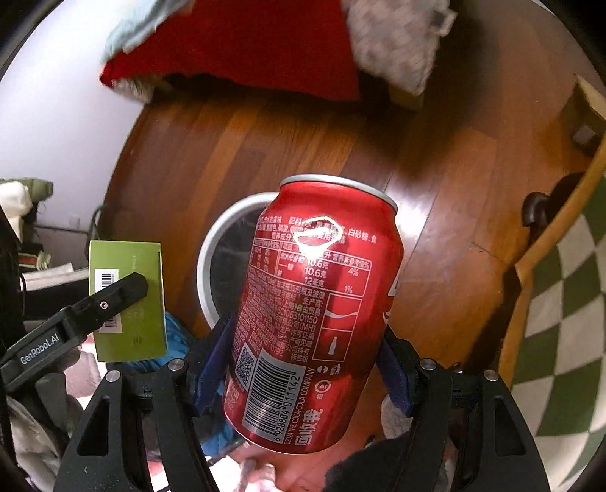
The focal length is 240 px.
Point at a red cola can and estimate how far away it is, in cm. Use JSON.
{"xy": [314, 310], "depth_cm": 7.2}
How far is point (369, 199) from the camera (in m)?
0.079
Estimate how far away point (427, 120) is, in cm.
48.3
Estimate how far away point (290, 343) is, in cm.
7.3
